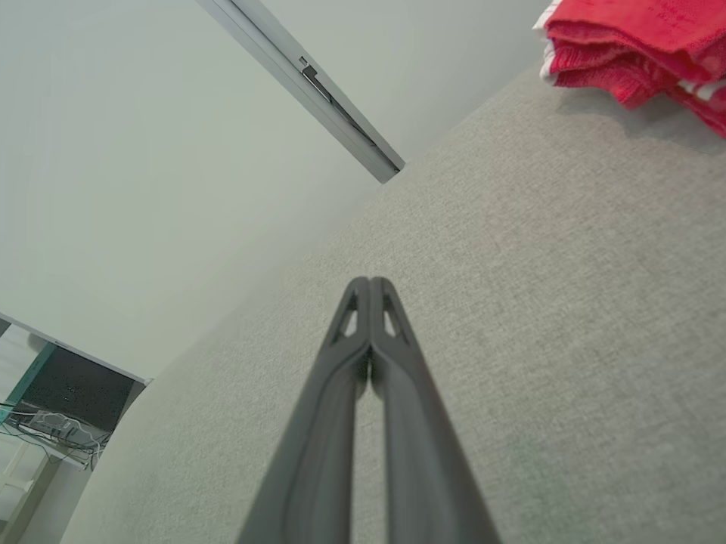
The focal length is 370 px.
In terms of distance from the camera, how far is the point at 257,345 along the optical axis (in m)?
0.375

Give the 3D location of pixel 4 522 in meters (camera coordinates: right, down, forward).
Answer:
(-2.311, 1.621, 2.304)

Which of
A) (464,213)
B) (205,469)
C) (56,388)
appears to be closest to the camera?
(464,213)

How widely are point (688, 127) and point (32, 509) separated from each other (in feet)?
11.658

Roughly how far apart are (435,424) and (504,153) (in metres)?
0.260

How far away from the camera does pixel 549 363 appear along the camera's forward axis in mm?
160

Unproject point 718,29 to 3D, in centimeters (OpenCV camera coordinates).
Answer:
(13.4, -9.2, 12.7)

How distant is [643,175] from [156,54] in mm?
690

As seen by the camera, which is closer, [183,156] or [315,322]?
[315,322]

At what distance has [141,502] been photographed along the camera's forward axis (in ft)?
1.188

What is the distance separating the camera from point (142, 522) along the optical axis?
1.114 ft

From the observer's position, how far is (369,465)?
193 millimetres

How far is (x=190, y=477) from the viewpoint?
1.046ft

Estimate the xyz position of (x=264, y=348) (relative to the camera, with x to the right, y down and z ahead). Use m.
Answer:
(-0.095, 0.073, 0.360)

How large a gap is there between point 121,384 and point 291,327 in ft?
7.611

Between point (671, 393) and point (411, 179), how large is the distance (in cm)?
29.2

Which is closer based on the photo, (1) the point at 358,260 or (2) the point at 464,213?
(2) the point at 464,213

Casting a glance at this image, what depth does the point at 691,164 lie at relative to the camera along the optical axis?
6.43 inches

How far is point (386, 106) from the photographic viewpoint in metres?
0.630

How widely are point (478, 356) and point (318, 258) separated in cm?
25.9

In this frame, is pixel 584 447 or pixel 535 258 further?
pixel 535 258

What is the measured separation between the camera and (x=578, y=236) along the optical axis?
0.605ft

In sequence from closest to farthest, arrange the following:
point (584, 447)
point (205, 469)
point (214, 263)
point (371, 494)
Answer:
point (584, 447)
point (371, 494)
point (205, 469)
point (214, 263)
